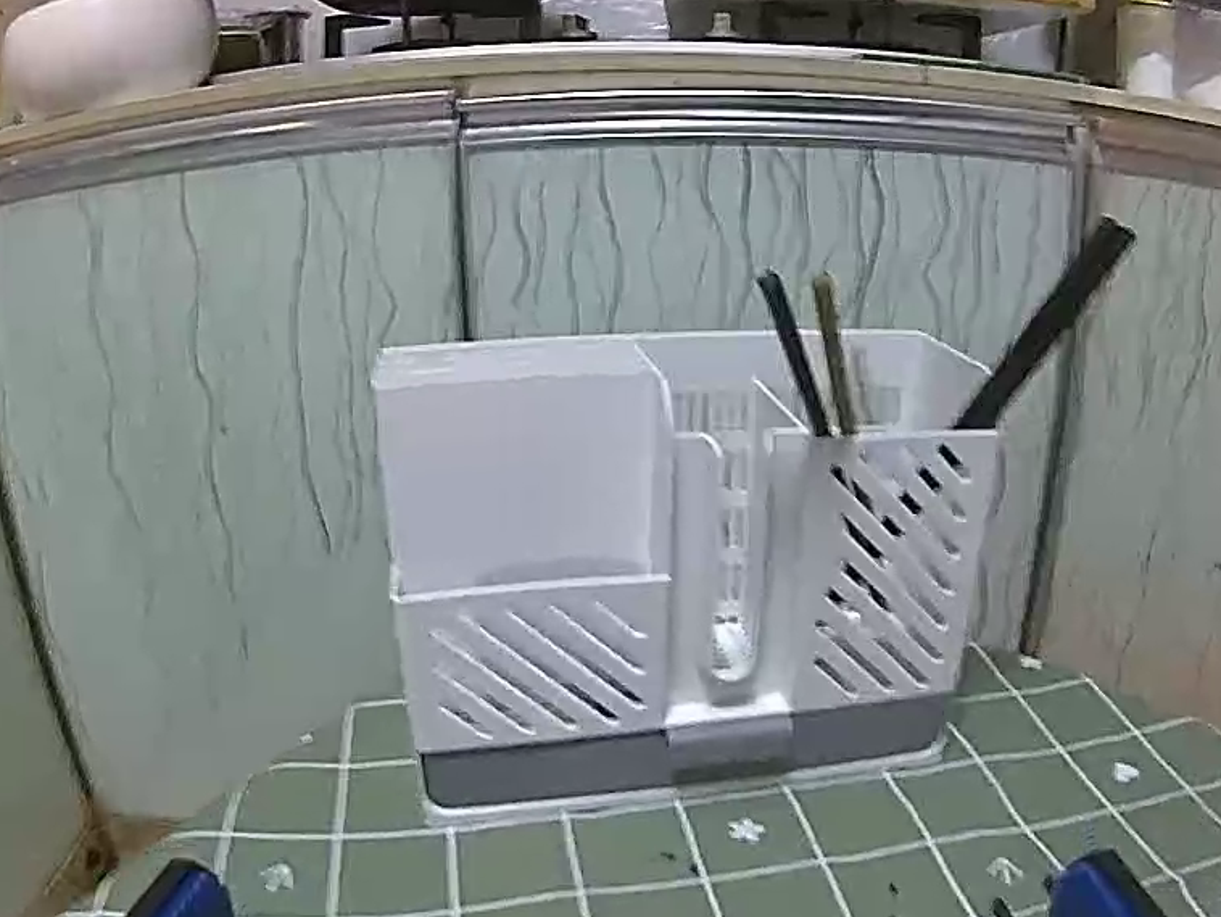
| the white utensil holder width estimate | 9.4 inches. |
| the white utensil holder camera depth | 14.6 inches. |
